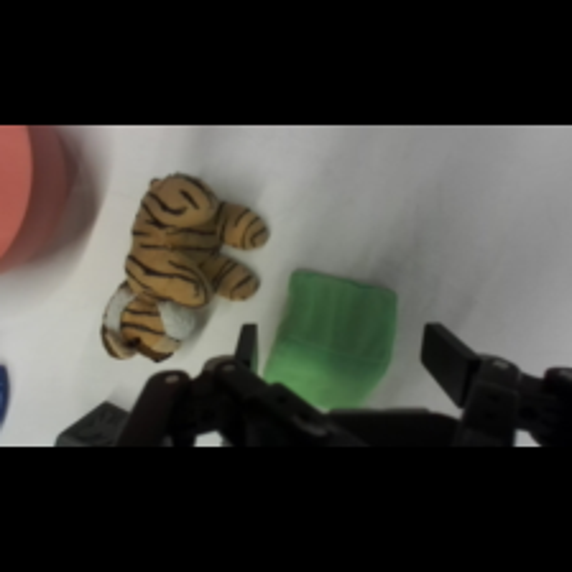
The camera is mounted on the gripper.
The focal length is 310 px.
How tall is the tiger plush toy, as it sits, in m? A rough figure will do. 0.08
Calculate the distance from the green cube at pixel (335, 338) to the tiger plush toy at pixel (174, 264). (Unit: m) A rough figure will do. 0.11
